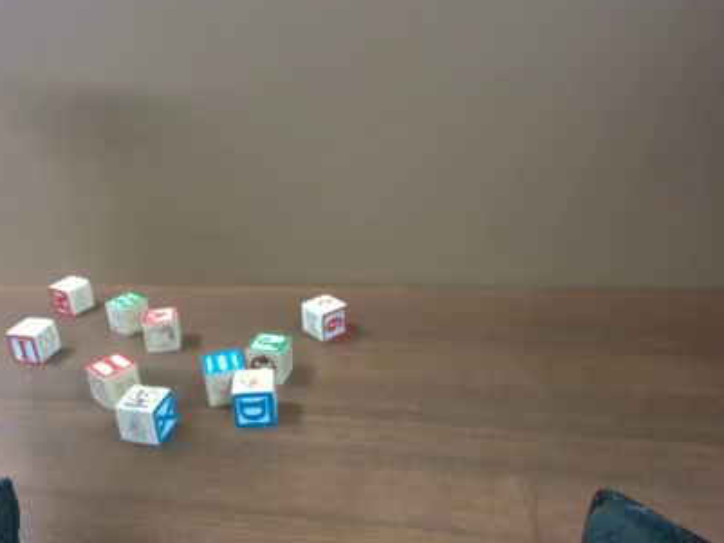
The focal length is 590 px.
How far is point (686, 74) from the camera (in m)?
0.51
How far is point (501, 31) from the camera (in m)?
0.51
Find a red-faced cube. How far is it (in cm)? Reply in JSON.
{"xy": [112, 374], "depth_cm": 43.7}
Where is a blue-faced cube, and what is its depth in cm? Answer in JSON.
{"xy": [253, 386], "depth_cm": 40.9}
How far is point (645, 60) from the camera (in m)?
0.51
